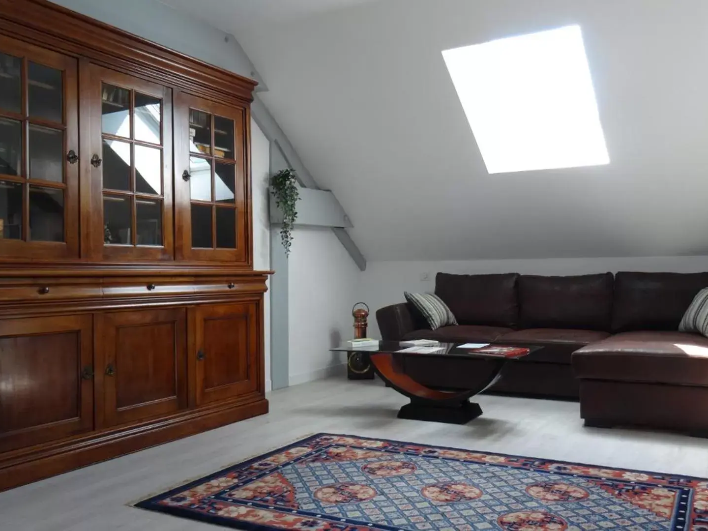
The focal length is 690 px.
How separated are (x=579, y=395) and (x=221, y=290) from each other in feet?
7.22

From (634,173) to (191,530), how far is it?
12.2ft

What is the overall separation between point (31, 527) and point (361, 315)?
3.66 m

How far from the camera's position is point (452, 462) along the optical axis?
3.23m

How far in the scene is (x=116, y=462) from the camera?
11.2 feet

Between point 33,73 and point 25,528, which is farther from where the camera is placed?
point 33,73

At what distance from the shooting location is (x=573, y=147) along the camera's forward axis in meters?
5.11

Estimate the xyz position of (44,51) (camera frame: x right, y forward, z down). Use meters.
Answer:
(-1.43, 3.28, -0.99)

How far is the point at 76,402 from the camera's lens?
3.32 m

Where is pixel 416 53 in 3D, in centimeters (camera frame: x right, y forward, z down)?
(41, 457, -140)

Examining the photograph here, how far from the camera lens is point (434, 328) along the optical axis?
5409mm

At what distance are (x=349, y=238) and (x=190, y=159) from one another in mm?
2508

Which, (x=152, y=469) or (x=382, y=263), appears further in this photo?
(x=382, y=263)

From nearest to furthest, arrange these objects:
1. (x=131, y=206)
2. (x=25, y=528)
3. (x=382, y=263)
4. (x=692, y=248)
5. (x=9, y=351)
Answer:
1. (x=25, y=528)
2. (x=9, y=351)
3. (x=131, y=206)
4. (x=692, y=248)
5. (x=382, y=263)

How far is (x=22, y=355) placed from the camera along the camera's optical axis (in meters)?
3.10

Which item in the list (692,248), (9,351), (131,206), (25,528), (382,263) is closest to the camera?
(25,528)

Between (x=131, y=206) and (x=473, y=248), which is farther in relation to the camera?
(x=473, y=248)

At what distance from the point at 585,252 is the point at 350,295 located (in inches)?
84.8

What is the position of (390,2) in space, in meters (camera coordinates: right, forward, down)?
(0.23, 4.30, -1.63)

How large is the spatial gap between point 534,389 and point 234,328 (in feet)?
6.99

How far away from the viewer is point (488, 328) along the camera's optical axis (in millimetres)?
5345

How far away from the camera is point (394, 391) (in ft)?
17.1

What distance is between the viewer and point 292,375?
18.4 ft
